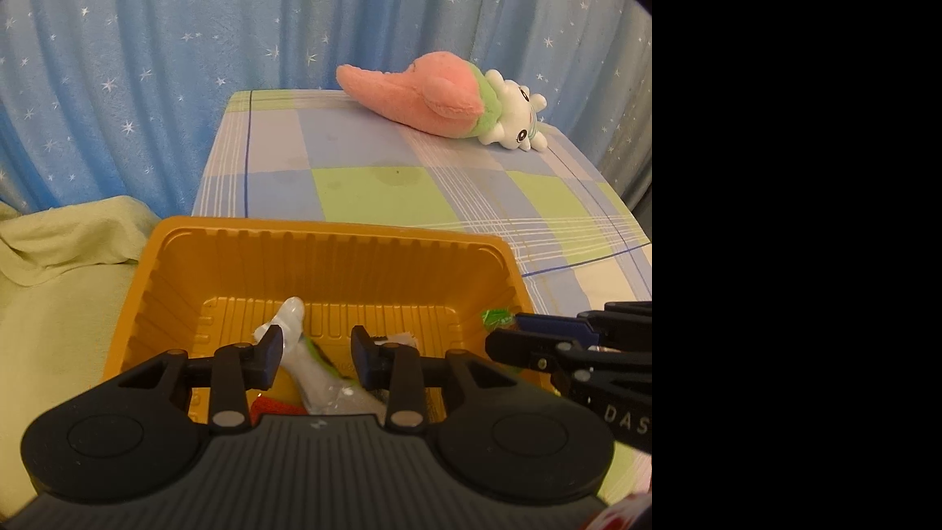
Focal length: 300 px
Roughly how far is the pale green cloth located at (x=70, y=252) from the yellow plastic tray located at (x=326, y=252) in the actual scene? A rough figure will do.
roughly 73 cm
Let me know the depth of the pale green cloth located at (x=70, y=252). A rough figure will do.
roughly 57 cm
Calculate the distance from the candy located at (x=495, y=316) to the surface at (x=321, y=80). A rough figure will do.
roughly 56 cm
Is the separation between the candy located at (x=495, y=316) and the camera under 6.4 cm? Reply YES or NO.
NO
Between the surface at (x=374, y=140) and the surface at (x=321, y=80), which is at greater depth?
the surface at (x=321, y=80)
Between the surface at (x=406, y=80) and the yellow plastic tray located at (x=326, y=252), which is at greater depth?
the surface at (x=406, y=80)
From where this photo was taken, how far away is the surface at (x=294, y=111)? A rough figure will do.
roughly 44 cm
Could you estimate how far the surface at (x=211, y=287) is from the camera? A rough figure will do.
roughly 23 cm
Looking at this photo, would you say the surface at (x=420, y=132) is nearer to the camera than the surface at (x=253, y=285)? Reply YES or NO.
NO
